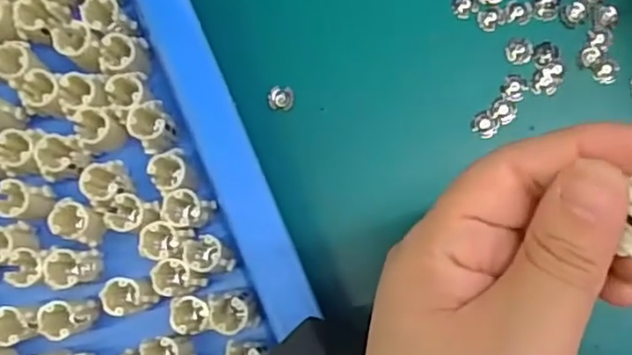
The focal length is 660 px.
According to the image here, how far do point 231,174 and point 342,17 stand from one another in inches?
3.46

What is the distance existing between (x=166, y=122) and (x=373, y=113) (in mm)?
80

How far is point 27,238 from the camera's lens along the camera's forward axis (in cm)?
26.6

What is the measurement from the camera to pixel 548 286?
0.15 metres

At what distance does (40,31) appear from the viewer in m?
0.27

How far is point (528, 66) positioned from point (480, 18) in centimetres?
2.8

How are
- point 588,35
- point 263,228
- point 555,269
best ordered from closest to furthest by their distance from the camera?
1. point 555,269
2. point 263,228
3. point 588,35

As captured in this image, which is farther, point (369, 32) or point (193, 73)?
point (369, 32)

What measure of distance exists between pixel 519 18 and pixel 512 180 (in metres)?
0.12

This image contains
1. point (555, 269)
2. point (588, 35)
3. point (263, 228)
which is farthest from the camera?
point (588, 35)

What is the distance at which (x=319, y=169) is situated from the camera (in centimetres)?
26.8

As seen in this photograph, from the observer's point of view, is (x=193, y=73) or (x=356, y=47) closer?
(x=193, y=73)

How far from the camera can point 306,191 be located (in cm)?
26.7

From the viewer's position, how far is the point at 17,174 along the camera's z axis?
26.7 cm

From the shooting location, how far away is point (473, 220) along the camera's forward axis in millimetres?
166

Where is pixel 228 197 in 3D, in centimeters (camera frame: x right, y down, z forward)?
(-3.0, 0.7, 23.4)

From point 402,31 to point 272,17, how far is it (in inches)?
2.13

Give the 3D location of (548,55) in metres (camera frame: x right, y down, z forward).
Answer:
(0.093, -0.048, 0.255)

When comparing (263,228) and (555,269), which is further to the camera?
(263,228)

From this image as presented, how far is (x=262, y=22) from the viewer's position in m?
0.28

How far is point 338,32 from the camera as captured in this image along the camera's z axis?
0.28m

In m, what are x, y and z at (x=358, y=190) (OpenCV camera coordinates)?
(0.017, 0.005, 0.263)

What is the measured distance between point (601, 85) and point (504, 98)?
0.04 meters
